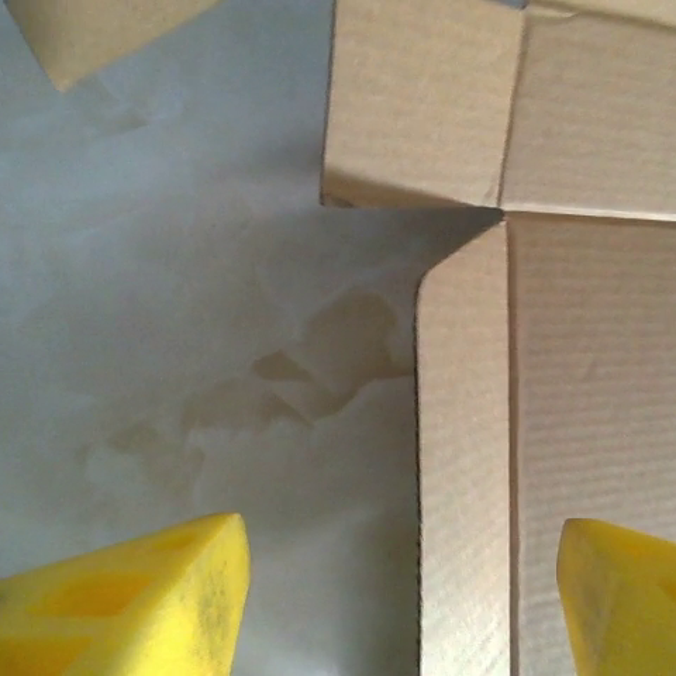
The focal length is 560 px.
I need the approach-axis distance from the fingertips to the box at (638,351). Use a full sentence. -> Projected onto the approach axis, the distance from the fingertips to the box at (638,351) comes to 0.072 m.
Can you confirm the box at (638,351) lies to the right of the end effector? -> yes
